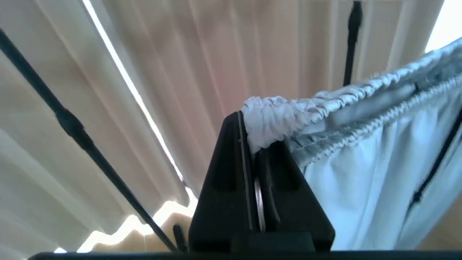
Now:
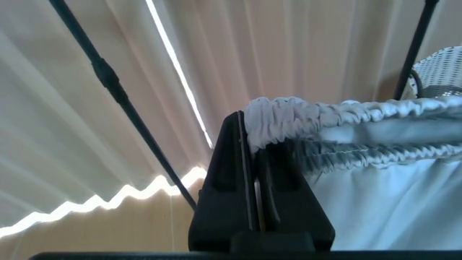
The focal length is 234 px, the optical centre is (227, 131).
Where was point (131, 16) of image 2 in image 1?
[93, 62]
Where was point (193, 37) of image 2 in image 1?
[155, 77]
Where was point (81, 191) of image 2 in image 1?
[42, 245]
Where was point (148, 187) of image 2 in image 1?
[119, 230]
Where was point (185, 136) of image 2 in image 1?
[155, 171]
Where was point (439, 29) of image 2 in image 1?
[368, 56]
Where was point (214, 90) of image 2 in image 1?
[180, 124]
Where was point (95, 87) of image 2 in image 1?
[57, 132]
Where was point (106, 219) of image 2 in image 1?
out of view
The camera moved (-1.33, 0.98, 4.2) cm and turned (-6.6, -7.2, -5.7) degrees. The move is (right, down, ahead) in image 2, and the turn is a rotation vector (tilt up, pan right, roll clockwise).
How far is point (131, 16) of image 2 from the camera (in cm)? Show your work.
Same point in image 1: (93, 62)
Lens distortion: small
Corrected for the turn = (93, 62) rotated by (6.6, 7.2, 5.7) degrees = (133, 25)
Shift in y = 25 - 16 = 9 px, too small to triangulate
Depth by eye ~ 69.6 cm
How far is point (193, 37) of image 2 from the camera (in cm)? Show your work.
Same point in image 1: (155, 77)
Lens distortion: small
Corrected for the turn = (155, 77) rotated by (6.6, 7.2, 5.7) degrees = (191, 44)
Shift in y = 44 - 37 = 7 px, too small to triangulate
Depth by eye ~ 78.0 cm
